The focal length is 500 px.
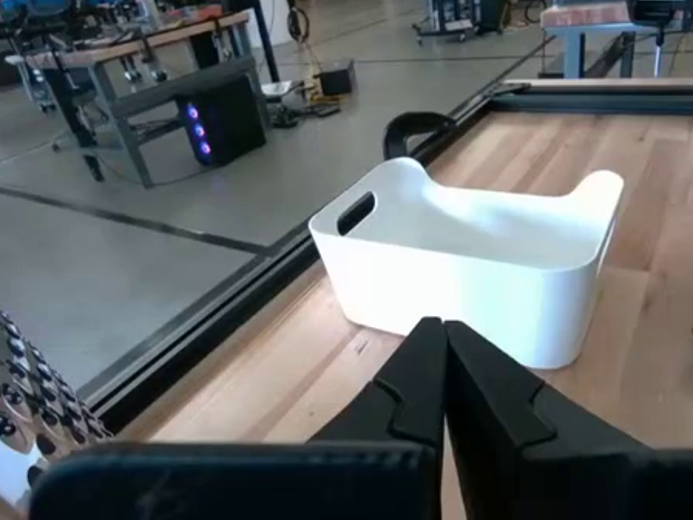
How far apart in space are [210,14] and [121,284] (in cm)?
171.8

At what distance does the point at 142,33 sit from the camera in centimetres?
276.3

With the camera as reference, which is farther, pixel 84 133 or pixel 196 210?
pixel 84 133

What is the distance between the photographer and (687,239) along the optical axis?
0.374 metres

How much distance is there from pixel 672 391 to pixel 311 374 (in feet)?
0.743

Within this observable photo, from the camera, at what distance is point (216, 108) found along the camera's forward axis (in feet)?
10.493

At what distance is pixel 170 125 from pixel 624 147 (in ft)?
11.266

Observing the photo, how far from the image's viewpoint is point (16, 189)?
3.504 m

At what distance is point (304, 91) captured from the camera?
3898 mm

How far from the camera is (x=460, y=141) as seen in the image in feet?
2.198

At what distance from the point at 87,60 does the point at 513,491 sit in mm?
3110

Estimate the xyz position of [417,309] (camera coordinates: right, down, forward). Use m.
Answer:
(0.048, 0.033, 0.331)

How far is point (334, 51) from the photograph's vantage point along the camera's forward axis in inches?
177.53

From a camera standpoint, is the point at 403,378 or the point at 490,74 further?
the point at 490,74

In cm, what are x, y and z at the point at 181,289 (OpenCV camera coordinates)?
(-65.0, 11.7, 206.5)

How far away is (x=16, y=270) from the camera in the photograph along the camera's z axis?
251.2 cm

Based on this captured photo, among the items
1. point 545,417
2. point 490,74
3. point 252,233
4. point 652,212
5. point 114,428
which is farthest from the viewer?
point 490,74

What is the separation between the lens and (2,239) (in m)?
2.870

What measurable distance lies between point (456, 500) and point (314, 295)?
8.75 inches

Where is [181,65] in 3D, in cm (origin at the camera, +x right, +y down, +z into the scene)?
(-113.9, -135.5, 361.3)

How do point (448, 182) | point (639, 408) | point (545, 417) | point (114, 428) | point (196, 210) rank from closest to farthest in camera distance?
point (545, 417) → point (639, 408) → point (114, 428) → point (448, 182) → point (196, 210)

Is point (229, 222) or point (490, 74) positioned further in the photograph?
point (490, 74)

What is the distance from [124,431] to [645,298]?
0.367 m
